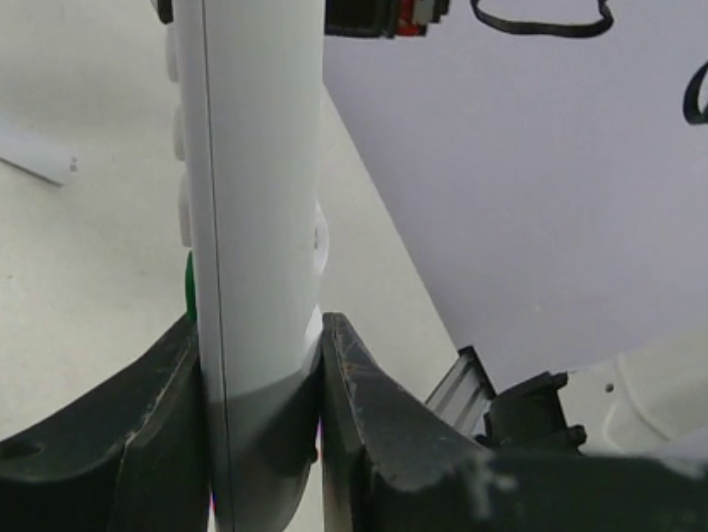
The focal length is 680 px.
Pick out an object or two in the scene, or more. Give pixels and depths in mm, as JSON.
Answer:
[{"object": "white remote control", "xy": [252, 153], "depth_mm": 85}]

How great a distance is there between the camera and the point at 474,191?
2.708 ft

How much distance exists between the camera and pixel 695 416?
1.501 ft

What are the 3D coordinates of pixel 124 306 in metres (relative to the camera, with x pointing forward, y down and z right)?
(0.357, 0.022, -0.125)

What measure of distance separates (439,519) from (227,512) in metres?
0.09

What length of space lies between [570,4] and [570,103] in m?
0.11

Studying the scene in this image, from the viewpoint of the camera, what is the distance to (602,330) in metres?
0.80

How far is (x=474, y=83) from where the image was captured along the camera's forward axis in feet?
2.65

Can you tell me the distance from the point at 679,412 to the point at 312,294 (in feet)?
1.39

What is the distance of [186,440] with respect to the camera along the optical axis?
9.9cm

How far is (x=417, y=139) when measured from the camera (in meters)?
0.84

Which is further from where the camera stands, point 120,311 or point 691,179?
point 691,179

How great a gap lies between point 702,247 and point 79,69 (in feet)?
2.14

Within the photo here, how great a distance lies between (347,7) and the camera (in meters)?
0.23

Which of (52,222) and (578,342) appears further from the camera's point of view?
(578,342)

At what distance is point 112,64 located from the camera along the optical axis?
1.452 feet

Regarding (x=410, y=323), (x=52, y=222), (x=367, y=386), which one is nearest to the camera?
(x=367, y=386)

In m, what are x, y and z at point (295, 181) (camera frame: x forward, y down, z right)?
(0.090, -0.011, -0.008)
